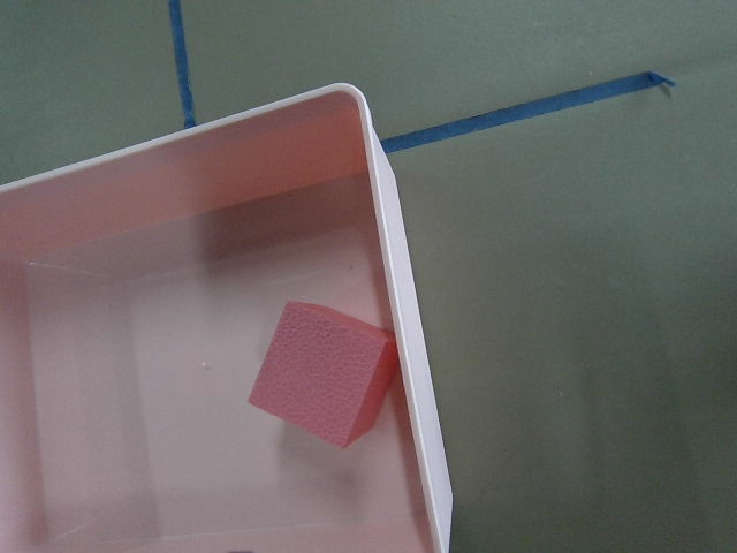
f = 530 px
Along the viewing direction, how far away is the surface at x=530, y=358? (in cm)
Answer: Its depth is about 32.0 centimetres.
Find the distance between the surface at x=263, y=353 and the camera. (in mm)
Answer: Its depth is about 362 millimetres.
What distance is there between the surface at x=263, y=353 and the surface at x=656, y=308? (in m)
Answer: It's about 0.246 metres.
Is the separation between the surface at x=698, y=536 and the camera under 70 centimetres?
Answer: Yes
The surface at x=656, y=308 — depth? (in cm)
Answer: Estimated at 30.5 centimetres.
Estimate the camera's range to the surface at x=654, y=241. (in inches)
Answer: Roughly 12.1 inches from the viewpoint.
